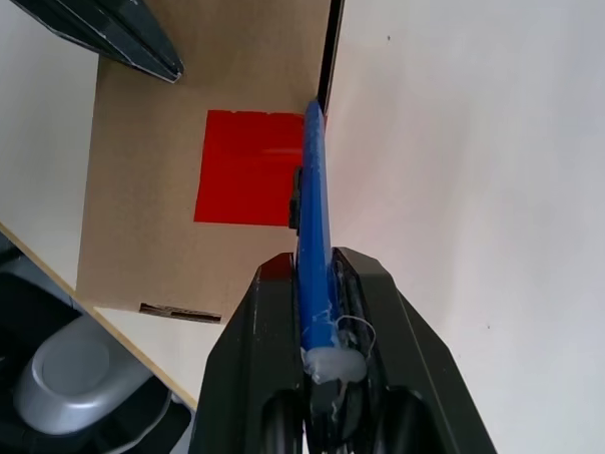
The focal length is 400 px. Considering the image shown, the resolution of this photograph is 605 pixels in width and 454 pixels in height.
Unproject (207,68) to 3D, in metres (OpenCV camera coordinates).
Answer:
(-0.034, -0.056, 0.139)

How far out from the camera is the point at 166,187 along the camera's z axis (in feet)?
0.466

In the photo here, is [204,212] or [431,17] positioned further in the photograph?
[431,17]

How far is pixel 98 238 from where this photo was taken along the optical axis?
14.3 cm

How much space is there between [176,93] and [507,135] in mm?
167

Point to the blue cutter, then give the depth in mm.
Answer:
(316, 230), 85 mm

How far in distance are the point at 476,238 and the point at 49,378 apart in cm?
34.0

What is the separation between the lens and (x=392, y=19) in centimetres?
20.5

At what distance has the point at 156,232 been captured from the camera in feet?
0.468

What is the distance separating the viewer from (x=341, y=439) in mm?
63

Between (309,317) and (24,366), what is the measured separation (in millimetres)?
379

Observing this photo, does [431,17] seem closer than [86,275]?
No

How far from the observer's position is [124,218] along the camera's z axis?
0.469ft

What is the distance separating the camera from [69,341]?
1.103 feet

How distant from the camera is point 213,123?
0.141 metres

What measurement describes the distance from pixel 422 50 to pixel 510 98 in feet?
0.172

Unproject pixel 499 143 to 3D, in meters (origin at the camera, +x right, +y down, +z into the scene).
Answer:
(0.104, -0.044, 0.208)
